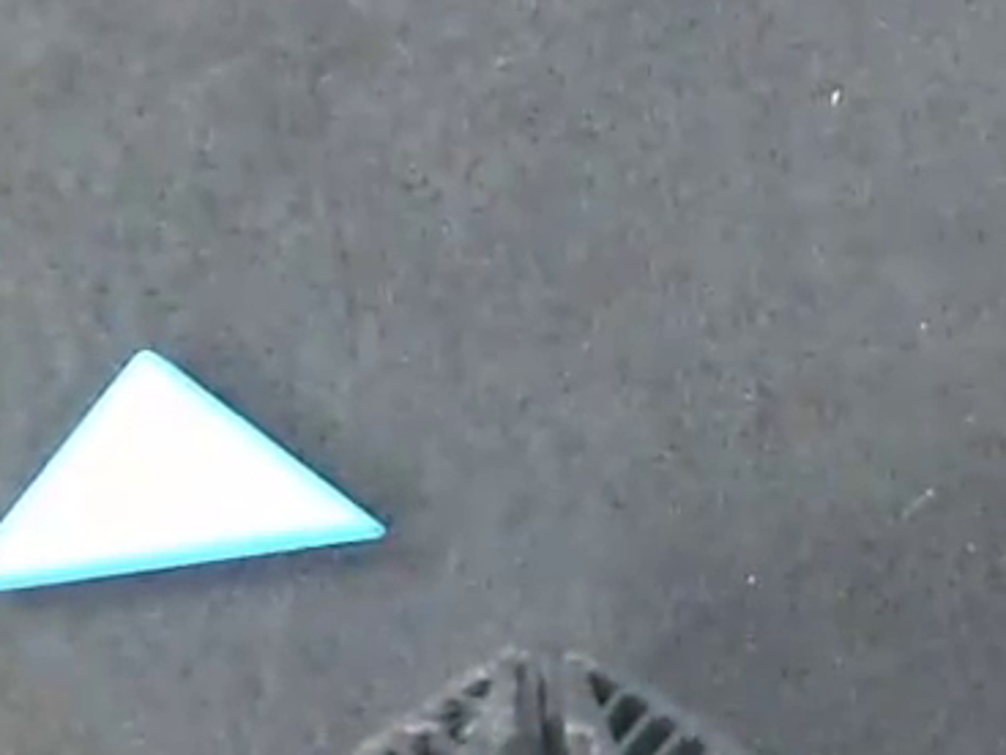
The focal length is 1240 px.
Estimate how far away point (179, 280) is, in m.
0.153
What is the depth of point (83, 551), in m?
0.140
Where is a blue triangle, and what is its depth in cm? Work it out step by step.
Location: (151, 485)
Opposite edges: (141, 351), (172, 568)
Apparent span = √((172 - 141)² + (568 - 351)²) = 219 px
Physical span ≈ 2.5 cm
Distance from the camera = focal length × physical span / apparent span = 1240 × 2.5 / 219 = 14.2 cm
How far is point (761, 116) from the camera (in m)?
0.156
